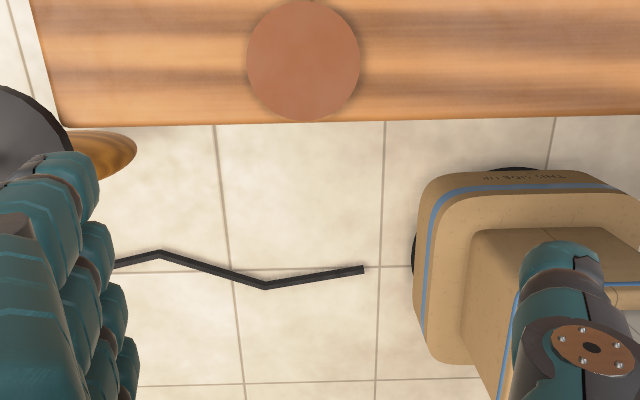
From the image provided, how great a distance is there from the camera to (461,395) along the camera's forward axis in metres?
1.46

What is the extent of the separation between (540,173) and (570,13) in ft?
2.88

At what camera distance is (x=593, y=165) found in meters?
1.15

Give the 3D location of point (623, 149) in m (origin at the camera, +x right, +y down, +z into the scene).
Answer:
(0.826, -0.137, 1.131)

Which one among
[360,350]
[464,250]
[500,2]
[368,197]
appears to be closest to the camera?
[500,2]

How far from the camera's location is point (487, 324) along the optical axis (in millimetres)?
914

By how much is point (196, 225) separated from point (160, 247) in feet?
0.44

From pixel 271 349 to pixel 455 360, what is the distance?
58.2 centimetres

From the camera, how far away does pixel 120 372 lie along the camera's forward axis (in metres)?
0.17

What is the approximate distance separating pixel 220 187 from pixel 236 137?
152 mm

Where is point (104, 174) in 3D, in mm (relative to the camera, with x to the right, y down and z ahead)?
(-411, -49, 793)

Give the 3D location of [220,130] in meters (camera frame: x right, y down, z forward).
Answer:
(-0.263, -0.183, 1.096)

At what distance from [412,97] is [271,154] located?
808mm

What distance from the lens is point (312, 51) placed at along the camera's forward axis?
1.063ft

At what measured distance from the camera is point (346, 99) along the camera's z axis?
338 millimetres

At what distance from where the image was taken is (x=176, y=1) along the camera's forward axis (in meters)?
0.31

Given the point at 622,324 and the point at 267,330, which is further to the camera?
the point at 267,330

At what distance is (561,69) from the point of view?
13.24 inches

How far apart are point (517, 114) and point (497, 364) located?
69.4cm

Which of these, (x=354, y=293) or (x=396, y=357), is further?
(x=396, y=357)

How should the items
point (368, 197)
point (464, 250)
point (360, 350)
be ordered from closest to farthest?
point (464, 250)
point (368, 197)
point (360, 350)

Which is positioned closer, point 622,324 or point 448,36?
point 622,324

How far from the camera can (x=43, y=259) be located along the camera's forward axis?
8.0 cm
